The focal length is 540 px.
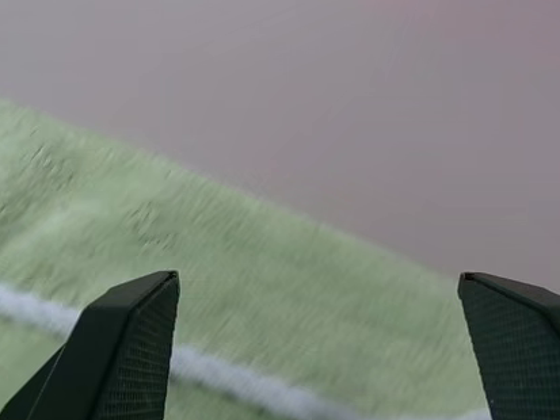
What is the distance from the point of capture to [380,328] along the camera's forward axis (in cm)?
15.3

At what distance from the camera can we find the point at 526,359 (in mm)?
78

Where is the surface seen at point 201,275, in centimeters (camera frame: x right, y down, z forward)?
(-2.5, 2.1, 16.6)

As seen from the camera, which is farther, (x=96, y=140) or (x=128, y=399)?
(x=96, y=140)

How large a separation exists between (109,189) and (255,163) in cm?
5.3

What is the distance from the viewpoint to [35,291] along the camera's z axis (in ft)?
0.518

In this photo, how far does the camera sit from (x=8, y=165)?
0.609 ft

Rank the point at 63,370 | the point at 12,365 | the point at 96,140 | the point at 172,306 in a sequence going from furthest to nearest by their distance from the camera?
the point at 96,140
the point at 12,365
the point at 172,306
the point at 63,370

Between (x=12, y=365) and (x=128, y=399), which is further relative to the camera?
(x=12, y=365)

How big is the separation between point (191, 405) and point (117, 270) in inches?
2.03

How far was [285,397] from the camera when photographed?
0.137 metres

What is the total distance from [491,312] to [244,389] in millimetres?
73

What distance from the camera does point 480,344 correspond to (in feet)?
0.315

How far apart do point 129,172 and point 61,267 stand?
0.145ft

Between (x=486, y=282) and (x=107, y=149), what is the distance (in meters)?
0.150

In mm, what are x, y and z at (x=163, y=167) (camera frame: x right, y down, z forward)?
(-42, -15, 190)

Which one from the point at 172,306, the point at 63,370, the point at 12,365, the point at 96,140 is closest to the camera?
the point at 63,370

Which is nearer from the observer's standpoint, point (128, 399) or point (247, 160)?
point (128, 399)

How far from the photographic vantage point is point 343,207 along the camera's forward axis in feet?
0.593

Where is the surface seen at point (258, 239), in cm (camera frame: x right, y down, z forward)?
(-0.7, 1.0, 17.4)

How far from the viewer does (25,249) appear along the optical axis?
16.8 cm

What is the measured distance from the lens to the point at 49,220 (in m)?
0.176
